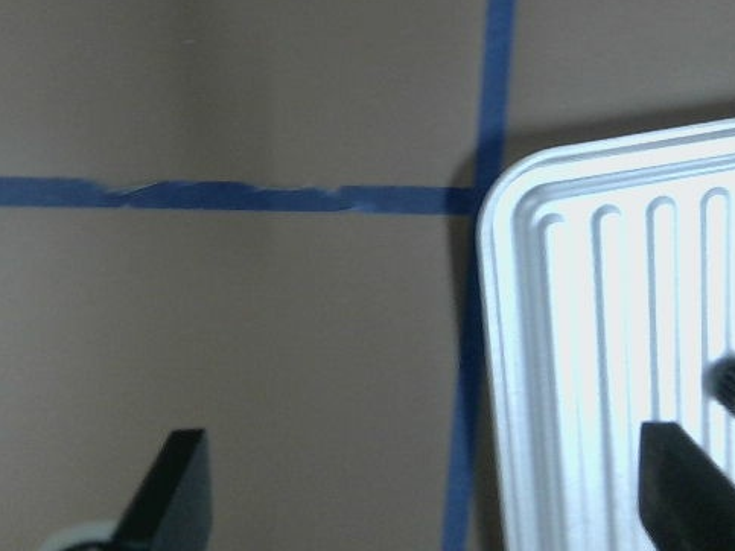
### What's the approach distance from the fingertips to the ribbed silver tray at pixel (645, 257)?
105 millimetres

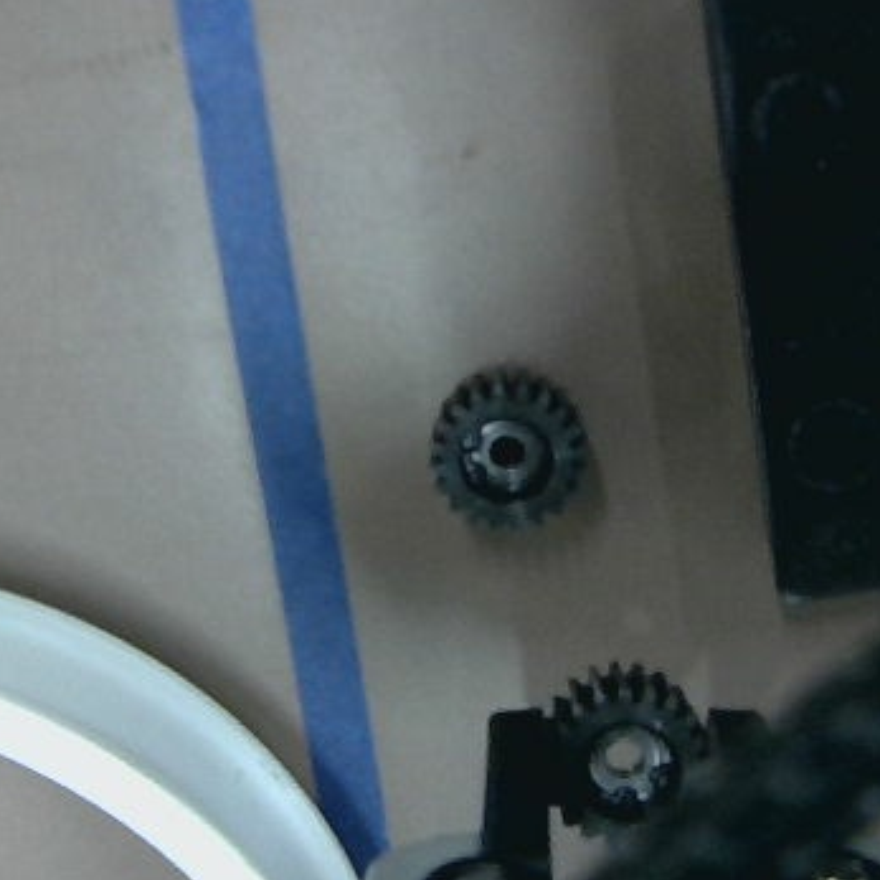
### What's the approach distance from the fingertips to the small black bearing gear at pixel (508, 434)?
8 millimetres

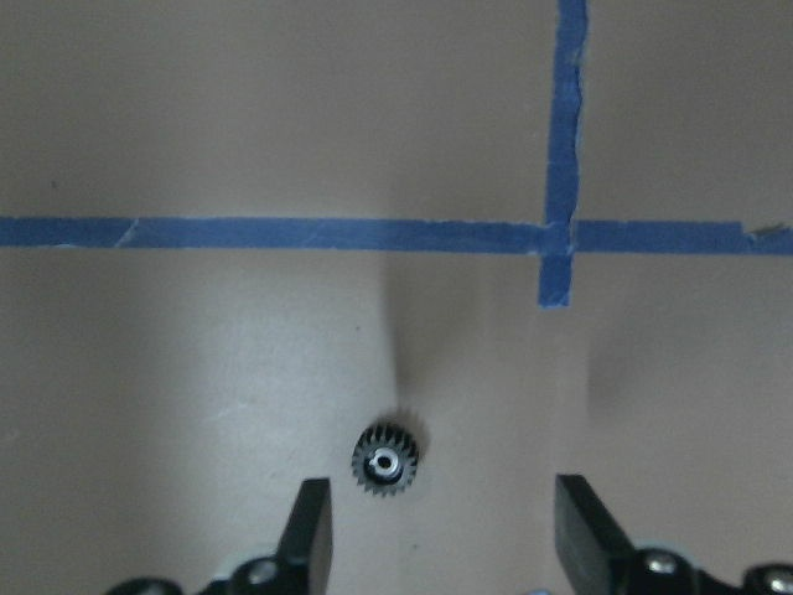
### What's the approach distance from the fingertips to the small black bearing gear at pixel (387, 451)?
31 millimetres

